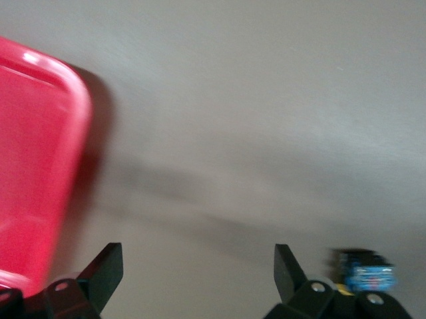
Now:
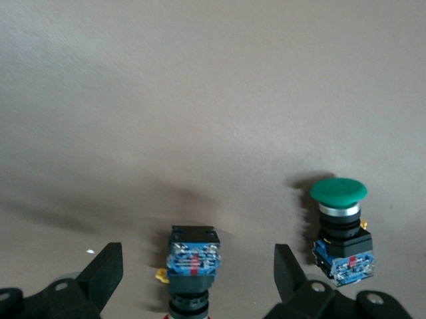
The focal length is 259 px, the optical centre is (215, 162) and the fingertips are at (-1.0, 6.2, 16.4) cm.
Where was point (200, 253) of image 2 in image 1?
[379, 275]
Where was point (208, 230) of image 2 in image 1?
[374, 254]
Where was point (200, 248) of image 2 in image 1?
[378, 271]
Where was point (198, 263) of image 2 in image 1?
[377, 282]
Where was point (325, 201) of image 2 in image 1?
out of view
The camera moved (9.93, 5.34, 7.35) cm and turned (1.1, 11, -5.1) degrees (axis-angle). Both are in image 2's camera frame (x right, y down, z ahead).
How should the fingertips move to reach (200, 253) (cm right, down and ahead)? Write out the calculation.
Match in image 1: (379, 275)
Lens distortion: small
With the camera's turn undone = (379, 275) rotated by (-1.1, -11, 5.1) degrees = (308, 281)
Shift in x = 308 - 200 = 108 px
Pixels from centre = 308 - 215 = 93 px
Depth = (focal length · move right - pixels from centre · move ahead) / shift = (259 · 9.93 - 93 · 7.35) / 108 = (2571.87 - 683.55) / 108 = 1888.32 / 108 = 17.5 cm
Right of the camera = (x - centre x) · depth / focal length = (200 - 215) · 17.5 / 259 = -1.0 cm
Down from the camera = (y - centre y) · depth / focal length = (253 - 162) · 17.5 / 259 = 6.1 cm
From the fingertips = (right, down, depth) - fingertips = (-1.0, 6.1, 17.5) - (-1.0, 6.2, 16.4) = (0.0, -0.1, 1.1) cm
Between the fingers? maybe
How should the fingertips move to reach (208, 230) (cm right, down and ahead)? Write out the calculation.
Match in image 1: (374, 254)
Lens distortion: small
With the camera's turn undone = (374, 254) rotated by (-1.1, -11, 5.1) degrees = (305, 262)
Shift in x = 305 - 208 = 97 px
Pixels from centre = 305 - 215 = 90 px
Depth = (focal length · move right - pixels from centre · move ahead) / shift = (259 · 9.93 - 90 · 7.35) / 97 = (2571.87 - 661.5) / 97 = 1910.37 / 97 = 19.7 cm
Right of the camera = (x - centre x) · depth / focal length = (208 - 215) · 19.7 / 259 = -0.5 cm
Down from the camera = (y - centre y) · depth / focal length = (230 - 162) · 19.7 / 259 = 5.2 cm
From the fingertips = (right, down, depth) - fingertips = (-0.5, 5.2, 19.7) - (-1.0, 6.2, 16.4) = (0.5, -1.0, 3.3) cm
Between the fingers? no
